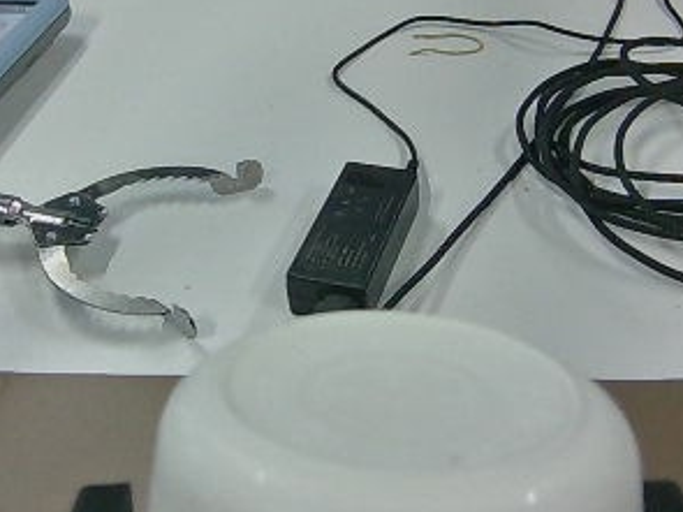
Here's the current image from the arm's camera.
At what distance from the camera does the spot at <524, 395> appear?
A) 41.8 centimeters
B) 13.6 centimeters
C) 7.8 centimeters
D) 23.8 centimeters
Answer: B) 13.6 centimeters
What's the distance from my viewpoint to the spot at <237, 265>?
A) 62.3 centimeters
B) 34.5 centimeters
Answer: A) 62.3 centimeters
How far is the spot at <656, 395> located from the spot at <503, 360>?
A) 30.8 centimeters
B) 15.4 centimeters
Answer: A) 30.8 centimeters
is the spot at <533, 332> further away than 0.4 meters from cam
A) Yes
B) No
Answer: A) Yes
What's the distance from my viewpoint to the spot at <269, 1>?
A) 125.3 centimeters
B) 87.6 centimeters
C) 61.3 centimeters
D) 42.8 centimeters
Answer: B) 87.6 centimeters
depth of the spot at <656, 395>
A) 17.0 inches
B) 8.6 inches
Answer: A) 17.0 inches
